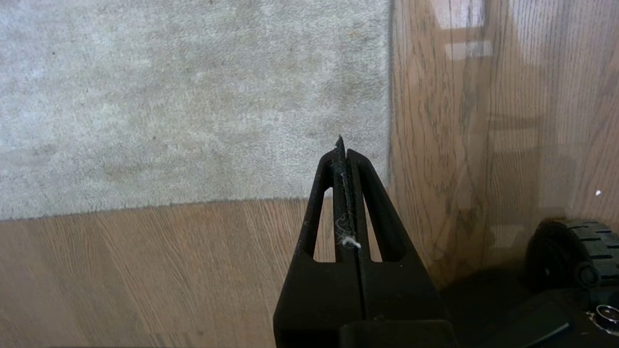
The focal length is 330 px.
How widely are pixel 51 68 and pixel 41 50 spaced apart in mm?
23

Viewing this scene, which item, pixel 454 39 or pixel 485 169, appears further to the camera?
pixel 485 169

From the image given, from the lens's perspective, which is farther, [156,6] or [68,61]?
[68,61]

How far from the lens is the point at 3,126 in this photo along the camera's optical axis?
487mm

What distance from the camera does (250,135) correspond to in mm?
462

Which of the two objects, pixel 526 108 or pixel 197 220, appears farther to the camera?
pixel 197 220

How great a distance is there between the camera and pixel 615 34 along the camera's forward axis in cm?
39.9

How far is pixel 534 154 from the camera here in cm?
46.4

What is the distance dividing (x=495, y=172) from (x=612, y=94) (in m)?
0.172

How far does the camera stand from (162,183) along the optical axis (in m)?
0.503

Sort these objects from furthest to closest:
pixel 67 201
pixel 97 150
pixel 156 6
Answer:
pixel 67 201 > pixel 97 150 > pixel 156 6

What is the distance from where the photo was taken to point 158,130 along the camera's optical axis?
18.51 inches

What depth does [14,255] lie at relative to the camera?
59.1 centimetres

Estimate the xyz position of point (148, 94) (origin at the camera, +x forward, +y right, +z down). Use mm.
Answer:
(451, -217, -108)

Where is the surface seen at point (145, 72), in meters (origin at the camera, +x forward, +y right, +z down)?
(0.440, -0.216, -0.134)

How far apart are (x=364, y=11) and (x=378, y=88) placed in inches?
3.64

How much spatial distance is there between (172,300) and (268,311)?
176 millimetres

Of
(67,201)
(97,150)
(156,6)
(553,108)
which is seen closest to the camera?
(156,6)

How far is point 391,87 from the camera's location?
439 millimetres

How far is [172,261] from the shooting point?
57.3 cm

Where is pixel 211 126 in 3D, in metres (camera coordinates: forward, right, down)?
(0.462, -0.135, -0.066)

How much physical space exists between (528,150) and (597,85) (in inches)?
4.38

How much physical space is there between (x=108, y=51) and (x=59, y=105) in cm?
11.5
